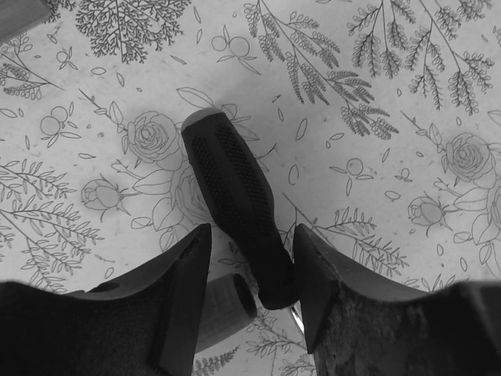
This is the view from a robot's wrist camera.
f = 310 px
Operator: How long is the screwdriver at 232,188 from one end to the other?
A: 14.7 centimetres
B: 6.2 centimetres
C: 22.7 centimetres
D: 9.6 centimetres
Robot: D: 9.6 centimetres
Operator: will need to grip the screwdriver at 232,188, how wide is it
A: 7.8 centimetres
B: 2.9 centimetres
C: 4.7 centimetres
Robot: B: 2.9 centimetres
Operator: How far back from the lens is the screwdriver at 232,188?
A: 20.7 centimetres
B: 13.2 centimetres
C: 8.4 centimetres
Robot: B: 13.2 centimetres
